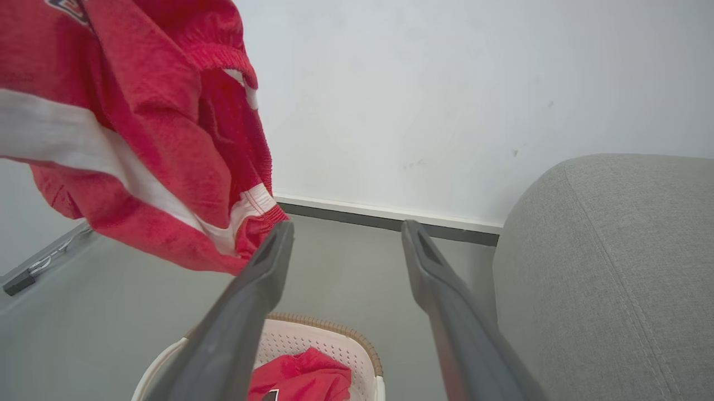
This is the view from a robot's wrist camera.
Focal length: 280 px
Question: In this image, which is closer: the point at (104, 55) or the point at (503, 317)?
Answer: point at (104, 55)

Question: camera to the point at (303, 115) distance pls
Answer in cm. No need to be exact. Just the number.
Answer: 60

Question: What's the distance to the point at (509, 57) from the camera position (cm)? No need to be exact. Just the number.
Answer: 43

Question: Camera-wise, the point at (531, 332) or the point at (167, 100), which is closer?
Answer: point at (167, 100)

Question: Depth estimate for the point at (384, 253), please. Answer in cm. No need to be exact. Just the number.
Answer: 68

